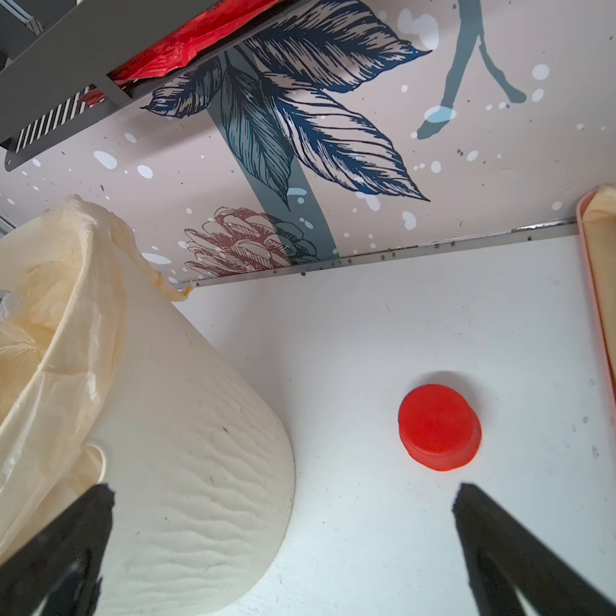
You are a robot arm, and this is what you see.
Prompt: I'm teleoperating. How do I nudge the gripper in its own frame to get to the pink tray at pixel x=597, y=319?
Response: 29.3 cm right / 6.8 cm down / 22.2 cm forward

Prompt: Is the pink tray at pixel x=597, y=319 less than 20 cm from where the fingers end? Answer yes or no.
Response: no

